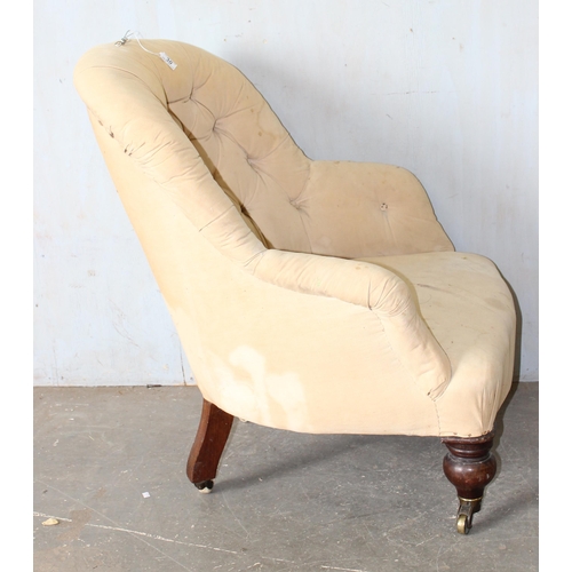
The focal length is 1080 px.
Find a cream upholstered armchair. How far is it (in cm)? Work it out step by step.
Location: (298, 269)
Opposite edges: (81, 60), (493, 461)
Span in pixels = sqrt((493 - 81)^2 + (461 - 60)^2) = 575 px
Real span ≈ 92.4 cm
Depth = focal length * real span / span in pixels = 1080 * 92.4 / 575 = 173.6 cm
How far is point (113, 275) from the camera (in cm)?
243.2
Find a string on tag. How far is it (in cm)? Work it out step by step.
Location: (148, 50)
Opposite edges: (124, 36), (176, 65)
Span in pixels = sqrt((176 - 124)^2 + (65 - 36)^2) = 60 px
Real span ≈ 10.5 cm
Depth = focal length * real span / span in pixels = 1080 * 10.5 / 60 = 189.0 cm
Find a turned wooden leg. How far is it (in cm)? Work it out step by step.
Location: (469, 474)
Opposite edges: (466, 533), (471, 437)
Span in pixels = sqrt((471 - 466)^2 + (533 - 437)^2) = 96 px
Real span ≈ 15.5 cm
Depth = focal length * real span / span in pixels = 1080 * 15.5 / 96 = 174.4 cm
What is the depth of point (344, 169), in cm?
215.7
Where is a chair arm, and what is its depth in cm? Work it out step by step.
Location: (372, 299)
Opposite edges: (267, 251), (450, 363)
Span in pixels = sqrt((450 - 267)^2 + (363 - 251)^2) = 215 px
Real span ≈ 32.3 cm
Depth = focal length * real span / span in pixels = 1080 * 32.3 / 215 = 162.3 cm
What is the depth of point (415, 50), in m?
2.21
